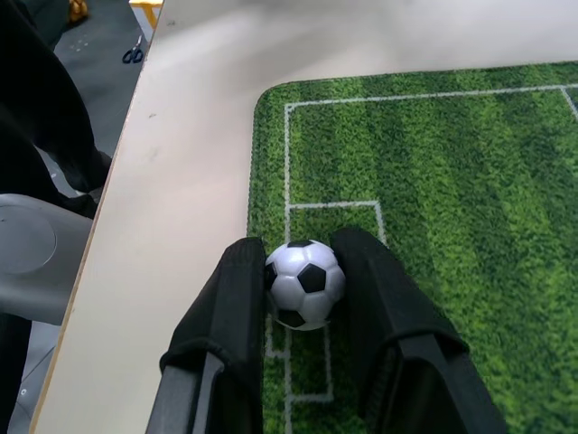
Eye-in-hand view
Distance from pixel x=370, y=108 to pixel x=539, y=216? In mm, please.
About 62 millimetres.

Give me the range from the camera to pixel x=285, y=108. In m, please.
Looks like 0.130 metres.

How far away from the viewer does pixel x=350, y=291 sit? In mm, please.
Its depth is about 79 millimetres.

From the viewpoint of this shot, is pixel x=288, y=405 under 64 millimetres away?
No.

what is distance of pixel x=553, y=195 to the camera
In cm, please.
I'd estimate 10.2 centimetres.

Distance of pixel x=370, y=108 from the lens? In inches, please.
It's roughly 4.9 inches from the lens.

